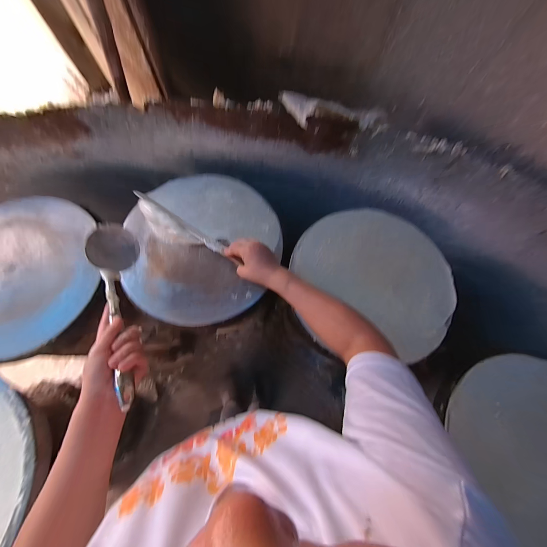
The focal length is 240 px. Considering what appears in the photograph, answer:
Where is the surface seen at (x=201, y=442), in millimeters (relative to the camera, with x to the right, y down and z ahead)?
(-93, 217, 307)

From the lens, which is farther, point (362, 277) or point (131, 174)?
point (131, 174)

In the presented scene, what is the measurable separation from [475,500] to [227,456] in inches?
9.13

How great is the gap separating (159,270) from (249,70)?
2.761ft

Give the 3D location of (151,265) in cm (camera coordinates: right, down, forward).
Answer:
(-27.5, -1.8, 53.7)

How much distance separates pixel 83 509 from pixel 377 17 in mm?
1076

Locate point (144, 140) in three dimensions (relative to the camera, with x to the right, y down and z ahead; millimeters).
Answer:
(-343, -354, 634)

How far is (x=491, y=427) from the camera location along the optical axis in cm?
47.7

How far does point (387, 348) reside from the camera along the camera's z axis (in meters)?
0.342

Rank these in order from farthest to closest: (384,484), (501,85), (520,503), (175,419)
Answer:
(175,419) > (501,85) > (520,503) > (384,484)

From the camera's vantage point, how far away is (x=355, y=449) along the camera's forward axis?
0.686 feet

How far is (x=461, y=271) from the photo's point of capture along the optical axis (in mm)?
810

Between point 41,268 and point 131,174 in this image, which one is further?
point 131,174

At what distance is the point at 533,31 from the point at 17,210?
1.169m

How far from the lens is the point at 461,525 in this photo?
0.144 meters

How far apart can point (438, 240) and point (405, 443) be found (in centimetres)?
72.0

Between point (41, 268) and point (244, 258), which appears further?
point (41, 268)

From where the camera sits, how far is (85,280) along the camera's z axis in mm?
533

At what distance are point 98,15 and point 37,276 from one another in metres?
0.574

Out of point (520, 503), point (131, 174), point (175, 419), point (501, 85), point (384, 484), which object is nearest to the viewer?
point (384, 484)

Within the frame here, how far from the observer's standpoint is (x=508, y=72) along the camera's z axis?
1.644 feet

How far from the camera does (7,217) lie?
58.7 cm

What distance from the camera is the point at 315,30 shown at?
717 mm
